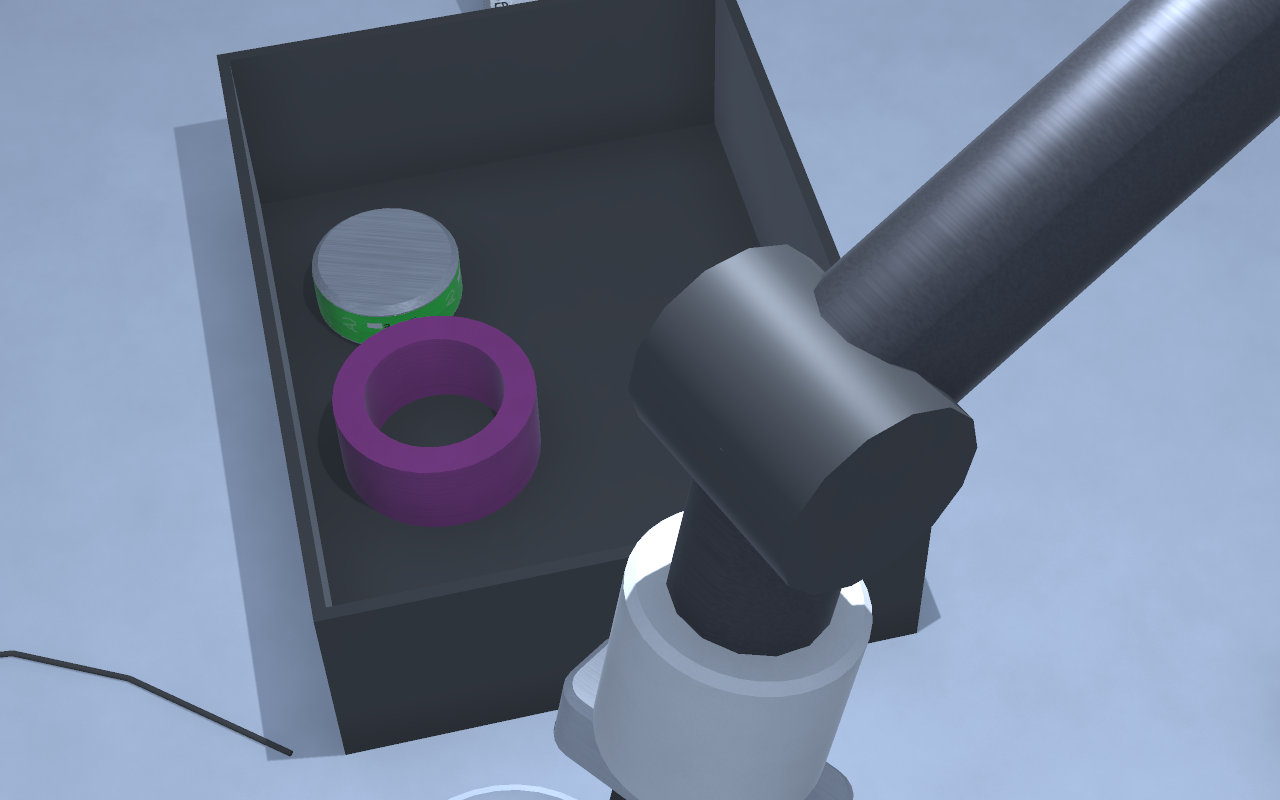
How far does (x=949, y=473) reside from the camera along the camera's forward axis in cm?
58.6

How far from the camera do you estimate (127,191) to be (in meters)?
1.369

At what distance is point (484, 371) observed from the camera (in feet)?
4.026

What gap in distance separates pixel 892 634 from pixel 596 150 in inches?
15.52

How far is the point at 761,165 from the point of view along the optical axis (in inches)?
50.28

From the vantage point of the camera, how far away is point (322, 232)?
1.339m

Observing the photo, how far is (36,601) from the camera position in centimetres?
117.6

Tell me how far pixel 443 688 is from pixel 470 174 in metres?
0.397

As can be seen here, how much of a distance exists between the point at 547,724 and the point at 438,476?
0.144 m

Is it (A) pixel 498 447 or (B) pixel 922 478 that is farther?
(A) pixel 498 447

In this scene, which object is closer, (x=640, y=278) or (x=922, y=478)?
(x=922, y=478)

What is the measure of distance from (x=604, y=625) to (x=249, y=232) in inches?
11.53

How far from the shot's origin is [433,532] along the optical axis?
1196 mm

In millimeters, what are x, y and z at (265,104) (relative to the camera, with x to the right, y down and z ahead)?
(-219, -173, 1296)

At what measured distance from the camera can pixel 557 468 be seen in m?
1.222

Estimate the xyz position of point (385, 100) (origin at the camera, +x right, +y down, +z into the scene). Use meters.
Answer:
(-0.151, -0.178, 1.315)
